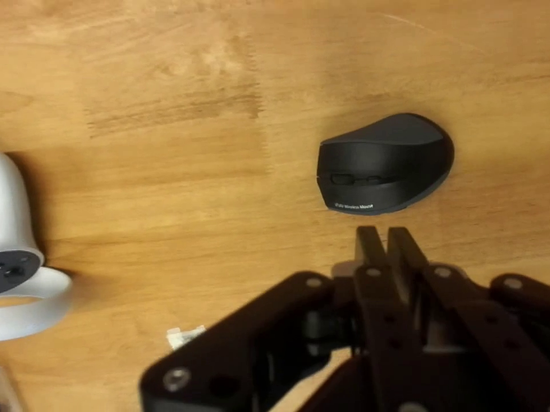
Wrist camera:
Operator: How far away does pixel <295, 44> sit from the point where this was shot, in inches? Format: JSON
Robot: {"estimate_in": 11.8}
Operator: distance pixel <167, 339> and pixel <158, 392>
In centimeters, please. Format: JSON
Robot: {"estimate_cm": 34.1}
